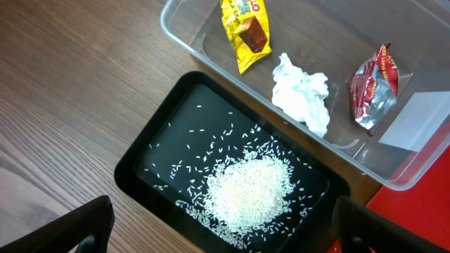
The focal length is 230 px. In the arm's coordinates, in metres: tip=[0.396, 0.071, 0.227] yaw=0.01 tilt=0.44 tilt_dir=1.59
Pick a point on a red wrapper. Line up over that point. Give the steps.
Red wrapper: at (374, 81)
Where the gripper would land: (226, 147)
Offset right in the picture ≈ 0.181 m
Offset up in the picture ≈ 0.088 m
Picture right, in the arm's axes = (cos(yaw), sin(yaw)) = (cos(0.01), sin(0.01)) = (1.000, 0.010)
Picture up, in the arm's axes = (-sin(yaw), cos(yaw)) = (-0.010, 1.000)
Move = offset right * picture right + offset up * picture up = 0.181 * (1.000, 0.010) + 0.088 * (-0.010, 1.000) = (0.180, 0.090) m
New position = tip + move = (0.396, 0.071) + (0.180, 0.090) = (0.576, 0.161) m
Length of the move = sqrt(0.180^2 + 0.090^2) = 0.201 m
Lined up already (within 0.02 m)? 0.201 >= 0.02, so no
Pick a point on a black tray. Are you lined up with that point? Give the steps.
Black tray: at (158, 150)
Where the gripper would land: (226, 147)
Offset right in the picture ≈ -0.099 m
Offset up in the picture ≈ -0.005 m
Picture right, in the arm's axes = (cos(yaw), sin(yaw)) = (cos(0.01), sin(0.01)) = (1.000, 0.010)
Picture up, in the arm's axes = (-sin(yaw), cos(yaw)) = (-0.010, 1.000)
Move = offset right * picture right + offset up * picture up = -0.099 * (1.000, 0.010) + (-0.005) * (-0.010, 1.000) = (-0.099, -0.006) m
New position = tip + move = (0.396, 0.071) + (-0.099, -0.006) = (0.297, 0.065) m
Length of the move = sqrt((-0.099)^2 + (-0.006)^2) = 0.099 m
Lined up (within 0.02 m)? 0.099 >= 0.02, so no
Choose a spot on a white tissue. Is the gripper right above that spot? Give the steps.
White tissue: at (300, 88)
Where the gripper would land: (226, 147)
Offset right in the picture ≈ 0.096 m
Offset up in the picture ≈ 0.081 m
Picture right, in the arm's axes = (cos(yaw), sin(yaw)) = (cos(0.01), sin(0.01)) = (1.000, 0.010)
Picture up, in the arm's axes = (-sin(yaw), cos(yaw)) = (-0.010, 1.000)
Move = offset right * picture right + offset up * picture up = 0.096 * (1.000, 0.010) + 0.081 * (-0.010, 1.000) = (0.095, 0.082) m
New position = tip + move = (0.396, 0.071) + (0.095, 0.082) = (0.491, 0.153) m
Length of the move = sqrt(0.095^2 + 0.082^2) = 0.125 m
Lined up (within 0.02 m)? 0.125 >= 0.02, so no
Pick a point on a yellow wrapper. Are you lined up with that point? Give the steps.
Yellow wrapper: at (240, 10)
Where the gripper would land: (226, 147)
Offset right in the picture ≈ 0.016 m
Offset up in the picture ≈ 0.170 m
Picture right, in the arm's axes = (cos(yaw), sin(yaw)) = (cos(0.01), sin(0.01)) = (1.000, 0.010)
Picture up, in the arm's axes = (-sin(yaw), cos(yaw)) = (-0.010, 1.000)
Move = offset right * picture right + offset up * picture up = 0.016 * (1.000, 0.010) + 0.170 * (-0.010, 1.000) = (0.014, 0.170) m
New position = tip + move = (0.396, 0.071) + (0.014, 0.170) = (0.410, 0.241) m
Length of the move = sqrt(0.014^2 + 0.170^2) = 0.171 m
Lined up (within 0.02 m)? 0.171 >= 0.02, so no
